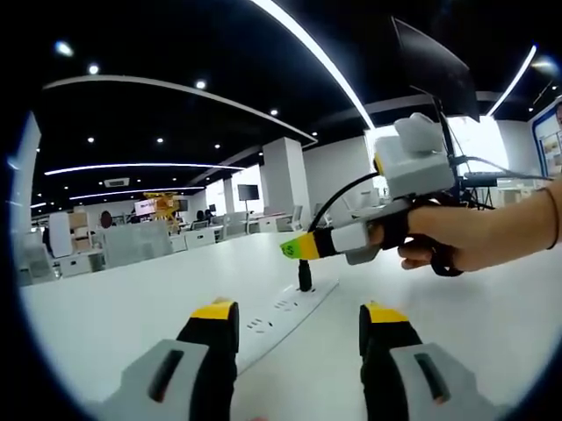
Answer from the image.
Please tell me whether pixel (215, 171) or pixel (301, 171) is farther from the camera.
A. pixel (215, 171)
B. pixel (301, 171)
A
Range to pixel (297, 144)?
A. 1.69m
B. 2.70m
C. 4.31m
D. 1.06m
C
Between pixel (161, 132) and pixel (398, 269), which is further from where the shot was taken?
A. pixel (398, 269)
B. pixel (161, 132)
B
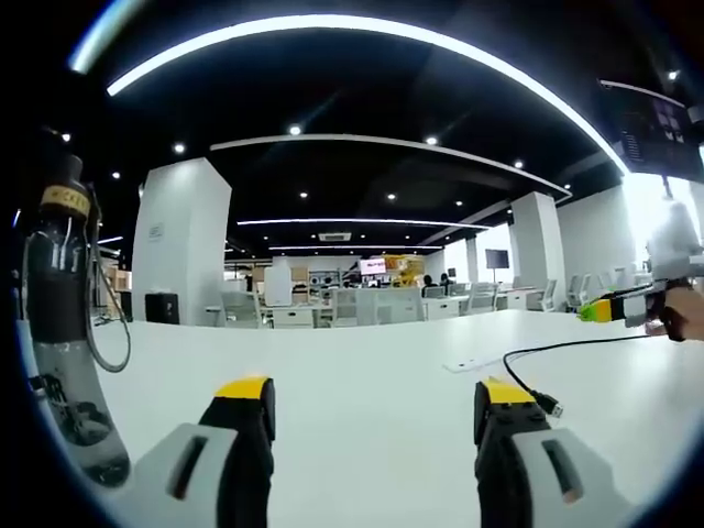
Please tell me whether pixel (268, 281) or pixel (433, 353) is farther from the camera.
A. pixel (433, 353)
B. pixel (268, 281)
B
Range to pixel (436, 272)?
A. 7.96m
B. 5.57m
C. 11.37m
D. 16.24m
B
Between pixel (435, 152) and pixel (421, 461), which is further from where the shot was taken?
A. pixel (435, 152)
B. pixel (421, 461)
A
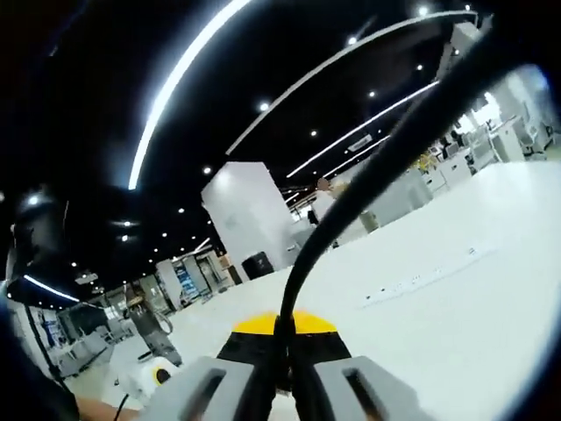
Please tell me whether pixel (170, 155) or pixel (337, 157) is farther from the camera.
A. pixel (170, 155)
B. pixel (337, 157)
B
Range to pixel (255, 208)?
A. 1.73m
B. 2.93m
B
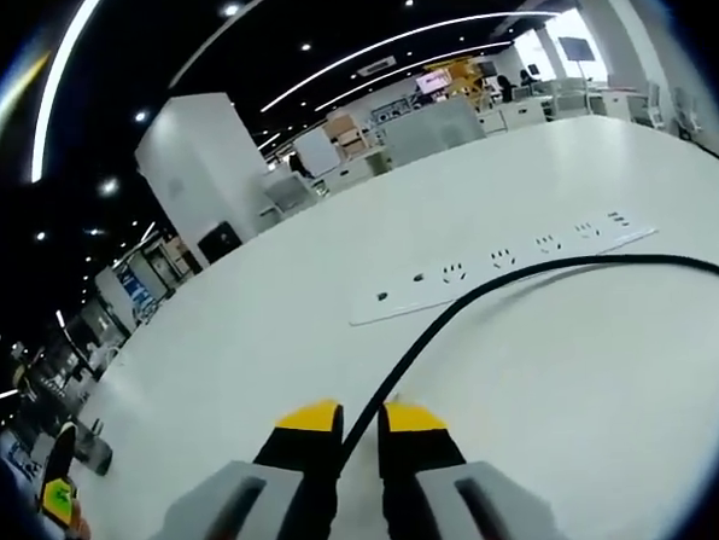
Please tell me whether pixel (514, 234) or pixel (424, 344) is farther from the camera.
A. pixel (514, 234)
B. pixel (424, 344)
A
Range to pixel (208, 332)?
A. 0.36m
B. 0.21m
A
